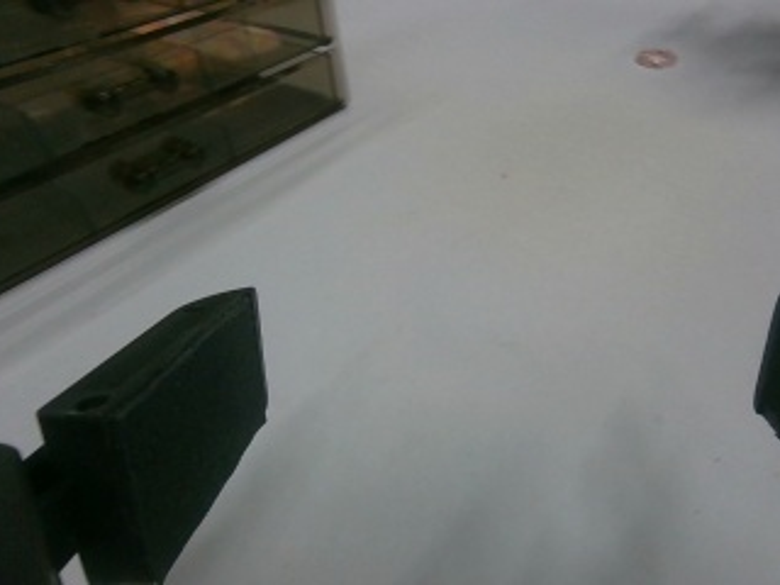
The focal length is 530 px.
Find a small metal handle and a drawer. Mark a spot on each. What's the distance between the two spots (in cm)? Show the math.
Small metal handle: at (179, 152), depth ≈ 23.6 cm
Drawer: at (3, 240), depth ≈ 19.4 cm
Difference in the image plane ≈ 6.1 cm
Depth difference = 23.6 - 19.4 = 4.2 cm
Distance = √(difference in the image plane² + depth difference²) = √(6.1² + 4.2²) = 7.4 cm
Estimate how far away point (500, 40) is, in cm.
39.3
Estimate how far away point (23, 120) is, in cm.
18.4
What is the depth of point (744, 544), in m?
0.135
